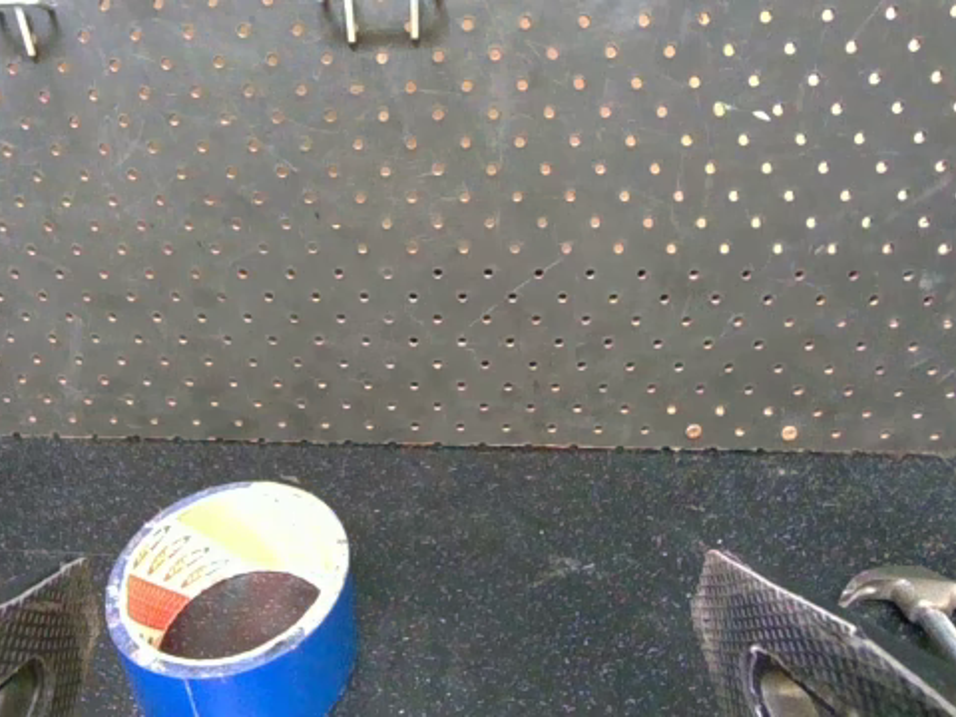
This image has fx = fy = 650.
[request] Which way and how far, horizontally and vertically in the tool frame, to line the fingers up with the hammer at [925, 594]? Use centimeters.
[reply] Right 21.0 centimeters, then down 13.1 centimeters
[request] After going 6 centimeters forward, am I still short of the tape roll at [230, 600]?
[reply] Yes
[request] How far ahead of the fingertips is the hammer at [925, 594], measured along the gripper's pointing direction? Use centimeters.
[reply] 11.6 centimeters
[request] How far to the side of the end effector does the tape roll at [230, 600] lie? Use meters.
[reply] Left 0.077 meters
